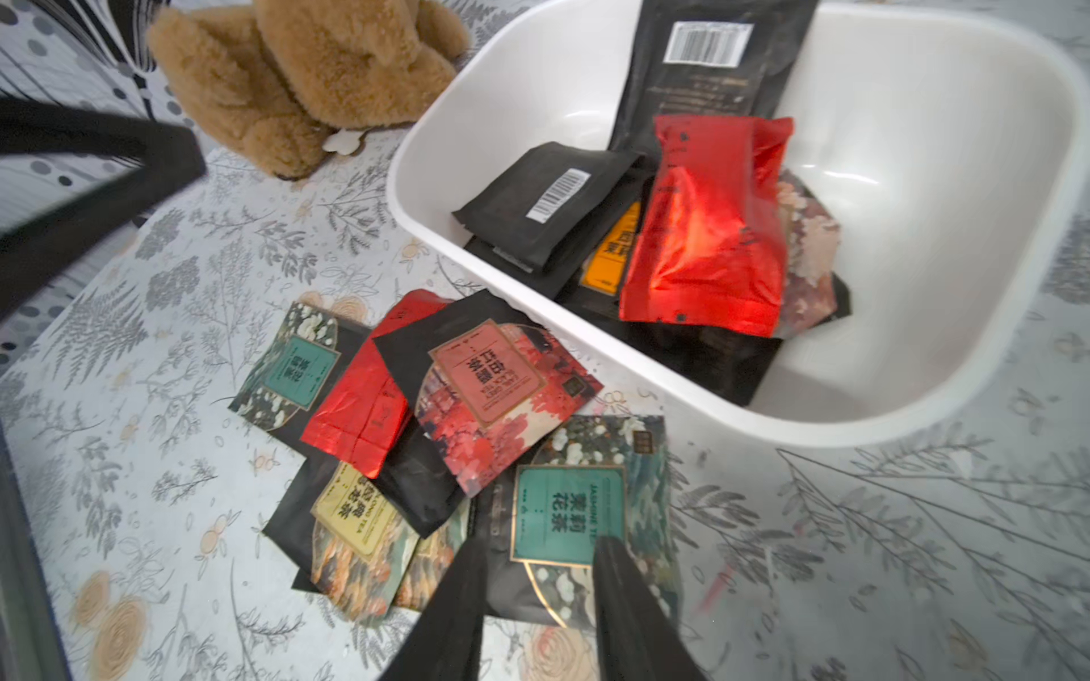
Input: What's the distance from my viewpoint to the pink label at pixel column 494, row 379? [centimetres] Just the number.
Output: 18
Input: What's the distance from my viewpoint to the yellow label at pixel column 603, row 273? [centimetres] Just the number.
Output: 18
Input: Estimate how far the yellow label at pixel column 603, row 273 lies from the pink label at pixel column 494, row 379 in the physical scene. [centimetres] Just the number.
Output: 7
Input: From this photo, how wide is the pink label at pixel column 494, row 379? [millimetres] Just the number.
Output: 35
